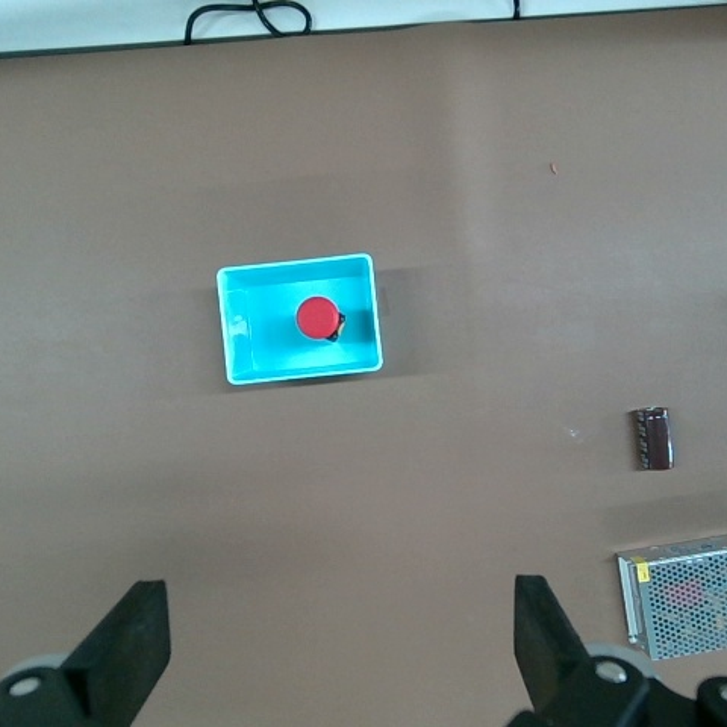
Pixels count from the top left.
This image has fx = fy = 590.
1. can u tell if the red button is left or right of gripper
left
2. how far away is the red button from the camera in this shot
52.4 cm
